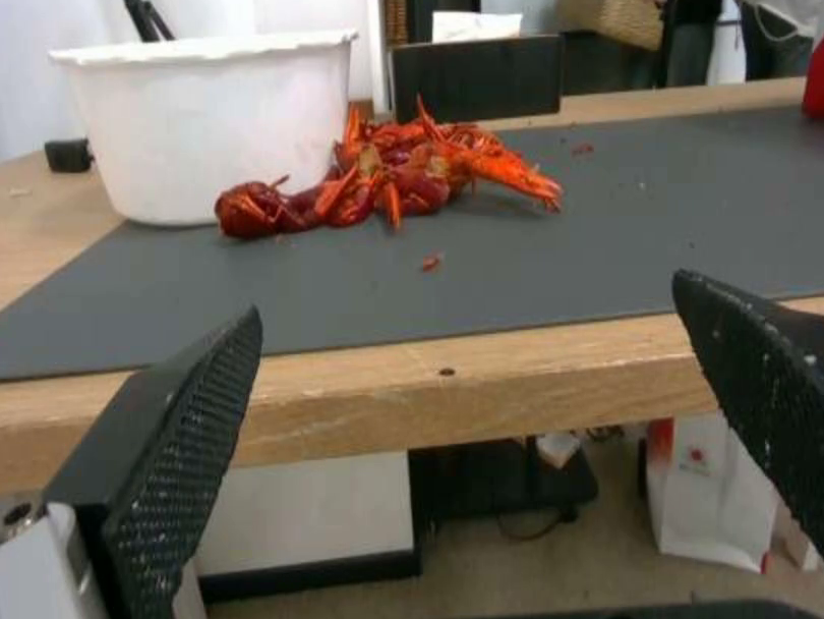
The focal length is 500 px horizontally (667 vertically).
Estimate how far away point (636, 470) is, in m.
1.274
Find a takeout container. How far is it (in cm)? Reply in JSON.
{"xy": [197, 117], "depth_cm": 32.8}
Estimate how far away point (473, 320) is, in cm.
22.6
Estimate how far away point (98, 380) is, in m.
0.208
